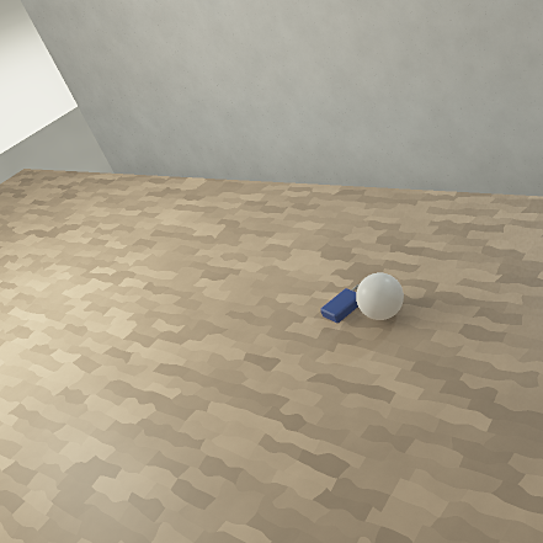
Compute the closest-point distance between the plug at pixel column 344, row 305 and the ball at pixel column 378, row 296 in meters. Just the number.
0.016
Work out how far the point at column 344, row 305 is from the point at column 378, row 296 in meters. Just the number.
0.070
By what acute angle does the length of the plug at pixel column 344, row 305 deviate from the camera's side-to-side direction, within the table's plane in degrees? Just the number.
38
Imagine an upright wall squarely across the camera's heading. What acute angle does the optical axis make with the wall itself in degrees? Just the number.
59
